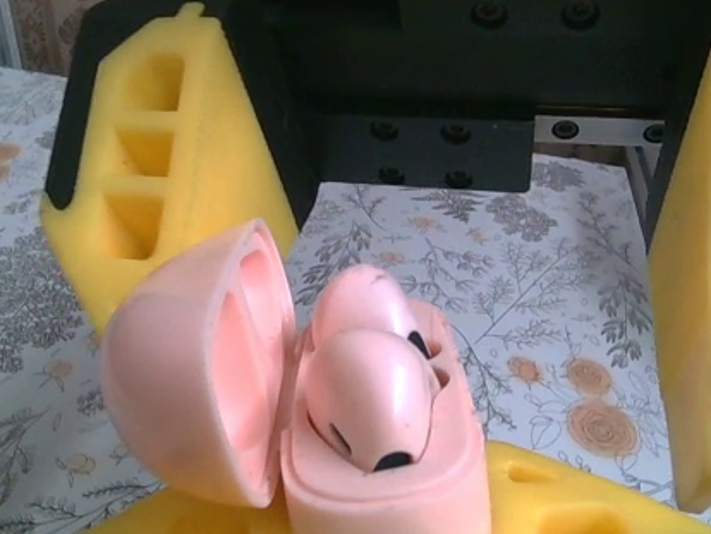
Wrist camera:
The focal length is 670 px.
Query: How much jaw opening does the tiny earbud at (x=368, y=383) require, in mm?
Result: The tiny earbud at (x=368, y=383): about 12 mm.
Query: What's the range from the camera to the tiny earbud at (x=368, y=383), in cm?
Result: It's 6.2 cm away.
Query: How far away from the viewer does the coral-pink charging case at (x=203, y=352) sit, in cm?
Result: Looks like 5.7 cm.
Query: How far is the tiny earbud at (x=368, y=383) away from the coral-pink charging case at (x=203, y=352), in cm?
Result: About 1.5 cm apart.
